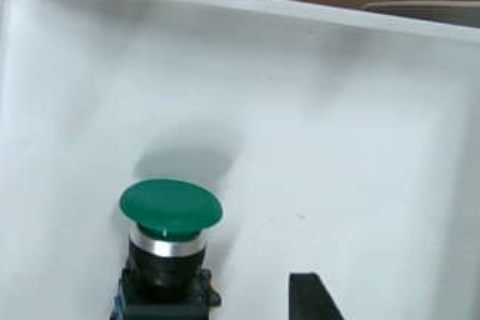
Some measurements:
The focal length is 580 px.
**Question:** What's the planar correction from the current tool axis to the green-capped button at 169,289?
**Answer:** Right 1.6 cm, then down 2.4 cm.

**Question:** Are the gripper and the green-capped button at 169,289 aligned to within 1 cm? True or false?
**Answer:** False.

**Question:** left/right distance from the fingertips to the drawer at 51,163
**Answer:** Left 3.0 cm.

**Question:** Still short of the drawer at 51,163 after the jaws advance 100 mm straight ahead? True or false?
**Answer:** False.

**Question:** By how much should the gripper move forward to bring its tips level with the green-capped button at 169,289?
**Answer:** 4.5 cm.

